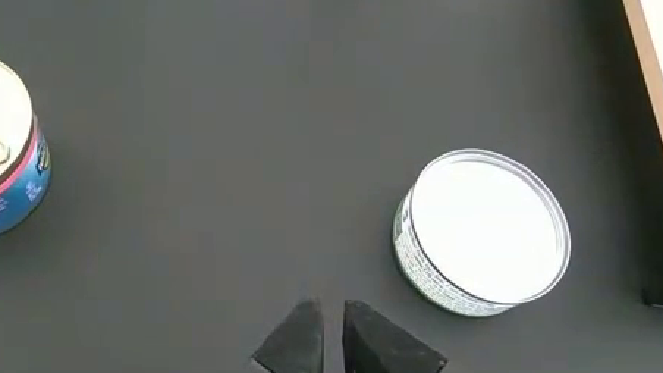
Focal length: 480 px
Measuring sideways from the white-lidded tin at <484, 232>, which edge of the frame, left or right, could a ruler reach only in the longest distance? Left.
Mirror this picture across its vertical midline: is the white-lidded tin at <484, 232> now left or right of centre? Left.
